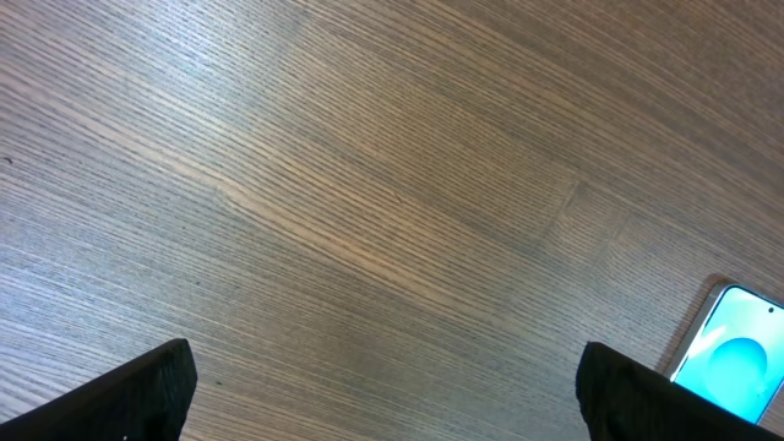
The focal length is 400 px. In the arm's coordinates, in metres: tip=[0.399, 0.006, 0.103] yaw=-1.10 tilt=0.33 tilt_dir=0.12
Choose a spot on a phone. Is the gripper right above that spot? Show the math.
Phone: at (725, 366)
Going straight down, the gripper lands at: (365, 254)
Offset right in the image ≈ 0.218 m
Offset up in the image ≈ -0.073 m
Image right, in the arm's axes = (cos(yaw), sin(yaw)) = (cos(-1.10), sin(-1.10)) = (0.454, -0.891)
Image up, in the arm's axes = (-sin(yaw), cos(yaw)) = (0.891, 0.454)
Move = offset right × image right + offset up × image up = 0.218 × (0.454, -0.891) + (-0.073) × (0.891, 0.454) = (0.034, -0.227) m
Target = tip + move = (0.399, 0.006) + (0.034, -0.227) = (0.433, -0.221) m
Distance to move = √(0.034² + (-0.227)²) = 0.230 m
Lined up (within 0.02 m)? 0.230 ≥ 0.02, so no
